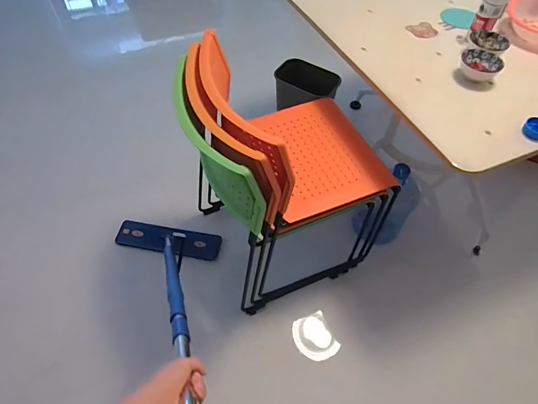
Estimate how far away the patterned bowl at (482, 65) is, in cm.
105.8
